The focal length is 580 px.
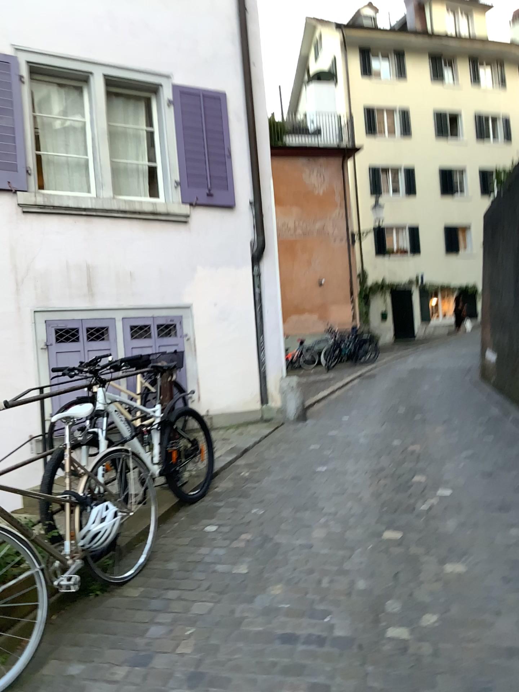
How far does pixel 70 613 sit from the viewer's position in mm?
2627

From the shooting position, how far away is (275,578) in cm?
291

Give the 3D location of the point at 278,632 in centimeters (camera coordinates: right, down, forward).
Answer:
(8, 124, 243)

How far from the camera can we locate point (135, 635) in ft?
8.05

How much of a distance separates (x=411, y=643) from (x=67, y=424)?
1874 millimetres

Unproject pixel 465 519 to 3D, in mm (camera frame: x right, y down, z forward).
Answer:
(1261, 1102, 3521)

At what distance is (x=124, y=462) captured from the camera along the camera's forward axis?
3.21m

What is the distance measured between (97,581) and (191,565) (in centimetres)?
51

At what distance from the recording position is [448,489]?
13.3 ft

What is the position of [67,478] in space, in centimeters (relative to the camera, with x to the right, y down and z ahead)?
(-98, 72, 297)

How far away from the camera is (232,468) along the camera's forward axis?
16.1ft

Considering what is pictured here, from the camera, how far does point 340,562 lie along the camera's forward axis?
120 inches

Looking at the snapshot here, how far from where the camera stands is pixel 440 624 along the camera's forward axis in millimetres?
2418

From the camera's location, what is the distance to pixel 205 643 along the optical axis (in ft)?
7.79
